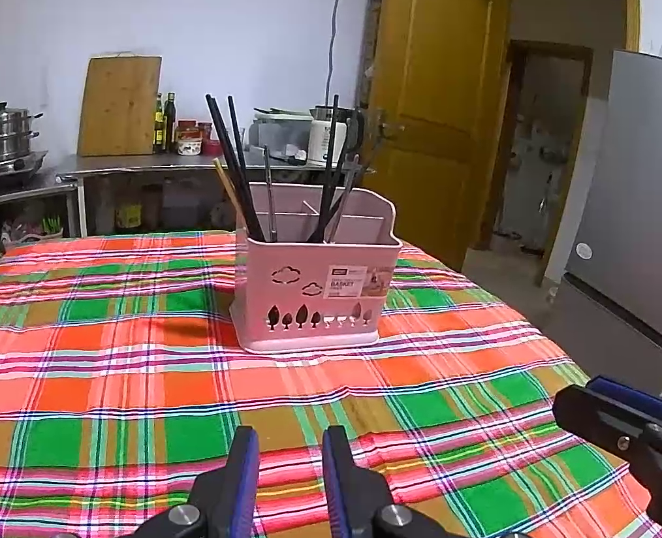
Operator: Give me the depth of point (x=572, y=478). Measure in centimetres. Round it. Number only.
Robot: 26
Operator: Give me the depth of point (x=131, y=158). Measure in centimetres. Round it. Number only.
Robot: 138
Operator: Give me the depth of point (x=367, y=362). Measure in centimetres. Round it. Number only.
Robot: 38
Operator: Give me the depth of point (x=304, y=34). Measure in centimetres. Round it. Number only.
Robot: 172
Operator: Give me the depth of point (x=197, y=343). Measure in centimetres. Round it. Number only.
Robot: 36
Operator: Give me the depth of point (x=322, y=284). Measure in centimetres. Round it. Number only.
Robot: 37
